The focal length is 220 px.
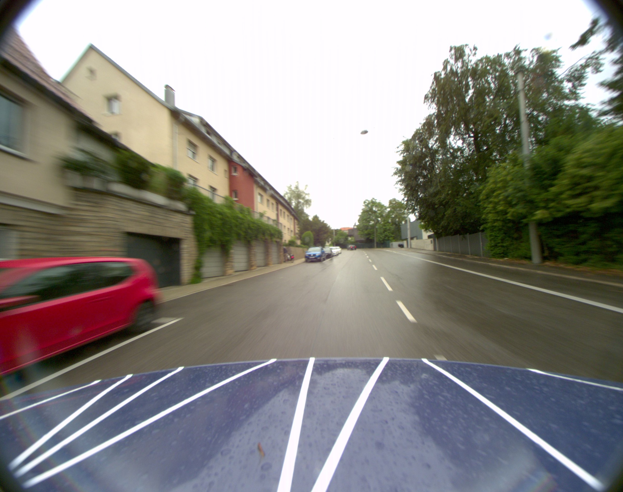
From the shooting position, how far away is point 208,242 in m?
10.7

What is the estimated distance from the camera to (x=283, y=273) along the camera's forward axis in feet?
47.2

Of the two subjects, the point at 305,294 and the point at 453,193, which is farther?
the point at 453,193

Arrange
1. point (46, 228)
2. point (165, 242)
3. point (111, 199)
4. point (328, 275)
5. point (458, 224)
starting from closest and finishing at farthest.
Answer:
point (46, 228), point (111, 199), point (165, 242), point (328, 275), point (458, 224)

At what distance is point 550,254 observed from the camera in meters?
10.4

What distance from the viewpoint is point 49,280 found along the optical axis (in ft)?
9.67

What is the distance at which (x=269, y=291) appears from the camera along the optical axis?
837cm

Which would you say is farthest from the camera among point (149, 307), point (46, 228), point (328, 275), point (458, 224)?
point (458, 224)

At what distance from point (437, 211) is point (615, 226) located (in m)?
10.6

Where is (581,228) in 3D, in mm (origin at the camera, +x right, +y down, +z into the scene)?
(11784, -859, 9585)

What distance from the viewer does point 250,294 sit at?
26.2 feet

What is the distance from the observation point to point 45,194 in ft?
18.3

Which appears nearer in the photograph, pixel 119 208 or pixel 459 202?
pixel 119 208

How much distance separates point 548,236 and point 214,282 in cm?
1573

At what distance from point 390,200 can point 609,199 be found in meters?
58.8

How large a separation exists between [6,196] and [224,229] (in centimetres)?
726

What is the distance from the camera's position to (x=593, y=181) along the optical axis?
7.56 meters

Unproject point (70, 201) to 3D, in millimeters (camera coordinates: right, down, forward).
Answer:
(-6794, -1319, 6128)

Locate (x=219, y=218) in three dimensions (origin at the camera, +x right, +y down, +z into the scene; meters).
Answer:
(-4.79, -1.56, 11.22)

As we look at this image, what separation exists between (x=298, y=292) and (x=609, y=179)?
34.4ft

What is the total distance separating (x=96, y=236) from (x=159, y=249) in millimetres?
2526

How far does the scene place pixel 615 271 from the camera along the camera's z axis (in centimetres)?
766
